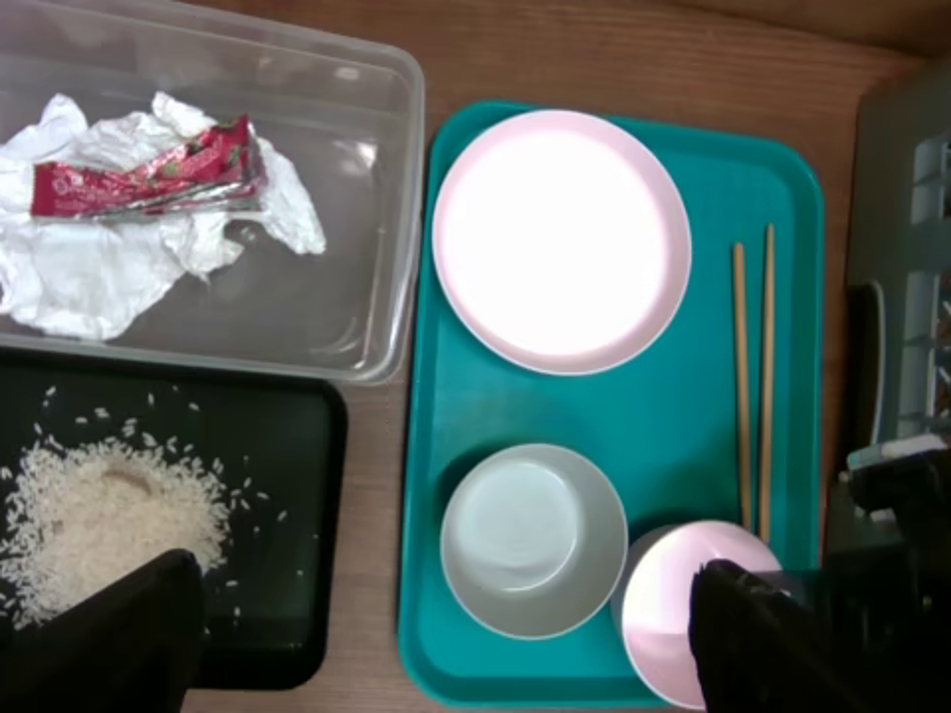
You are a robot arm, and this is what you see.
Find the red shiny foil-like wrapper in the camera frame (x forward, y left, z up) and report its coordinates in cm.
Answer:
(38.6, 15.0, 11.1)
